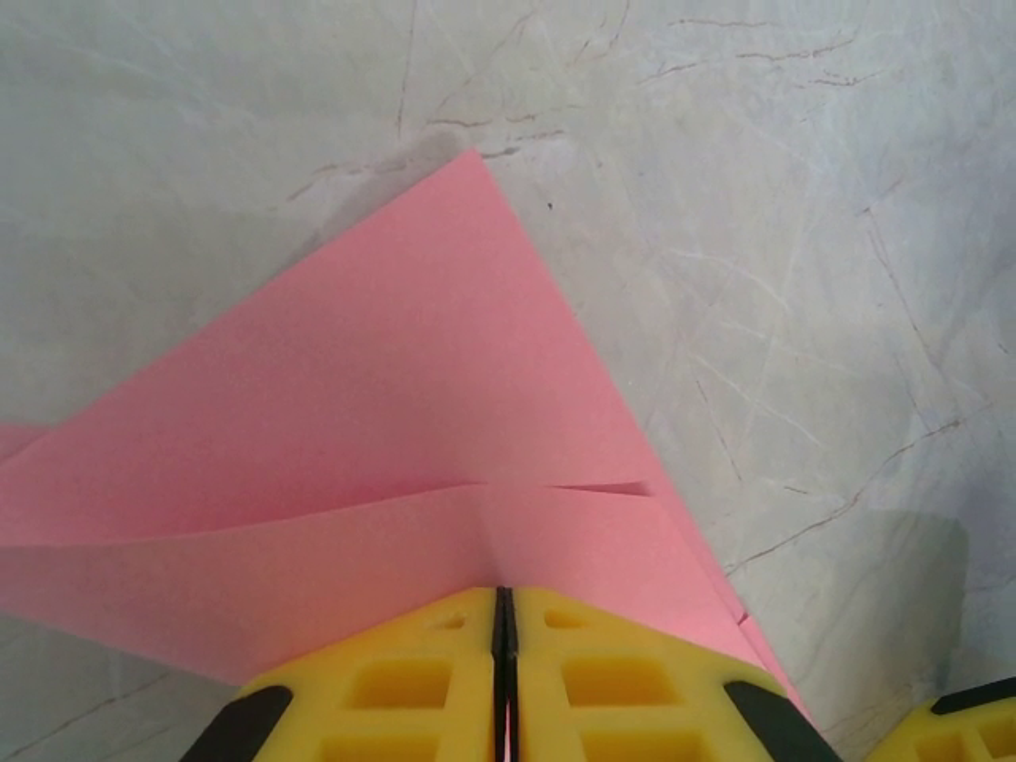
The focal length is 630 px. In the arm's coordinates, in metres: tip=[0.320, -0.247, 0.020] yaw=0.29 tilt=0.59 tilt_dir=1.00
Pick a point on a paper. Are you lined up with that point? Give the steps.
Paper: pixel (397, 397)
Spot straight below the gripper: (499, 614)
Offset right in the image: about -0.015 m
Offset up in the image: about 0.034 m
Image right, in the arm's axes = (cos(yaw), sin(yaw)) = (cos(0.29), sin(0.29)) = (0.958, 0.286)
Image up, in the arm's axes = (-sin(yaw), cos(yaw)) = (-0.286, 0.958)
Move = offset right * image right + offset up * image up = -0.015 * (0.958, 0.286) + 0.034 * (-0.286, 0.958) = (-0.024, 0.028) m
Goal = tip + move = (0.320, -0.247) + (-0.024, 0.028) = (0.296, -0.219) m
Length of the move = sqrt((-0.024)^2 + 0.028^2) = 0.037 m
Lined up (within 0.02 m)? 0.037 >= 0.02, so no
